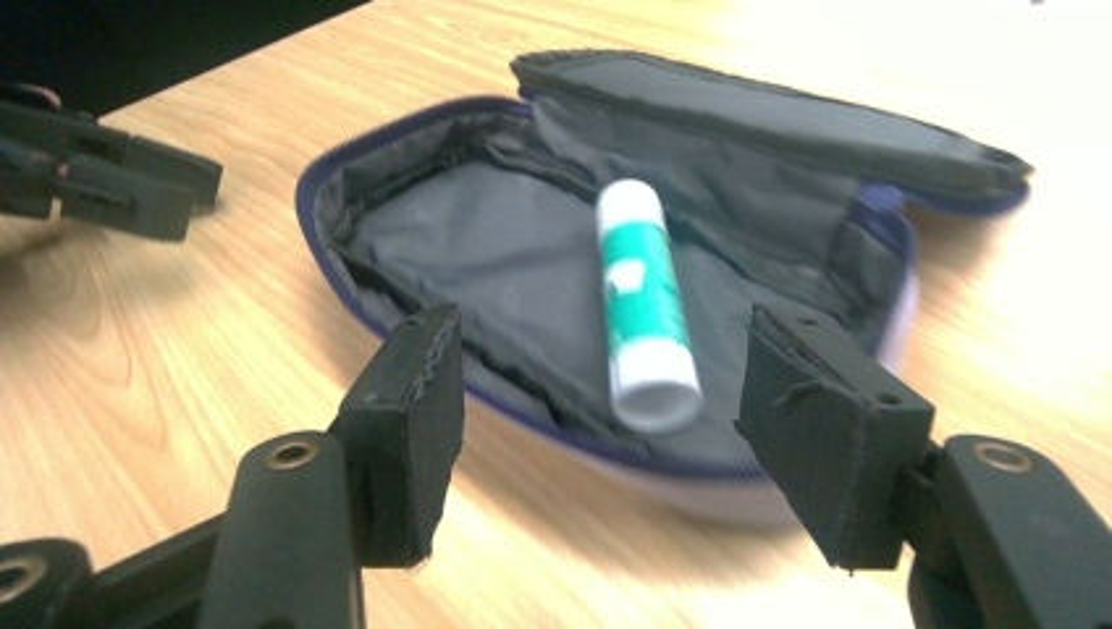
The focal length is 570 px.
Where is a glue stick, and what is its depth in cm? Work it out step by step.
Location: (646, 305)
Opposite edges: (603, 309), (681, 303)
Apparent size = sqrt((681 - 603)^2 + (309 - 303)^2) = 78 px
Real size: about 2.4 cm
Depth = focal length * real size / apparent size = 570 * 2.4 / 78 = 17.5 cm
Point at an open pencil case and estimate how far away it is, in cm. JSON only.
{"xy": [431, 237], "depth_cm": 24.4}
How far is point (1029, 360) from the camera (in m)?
0.183
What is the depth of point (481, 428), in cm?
18.8
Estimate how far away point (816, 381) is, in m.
0.079
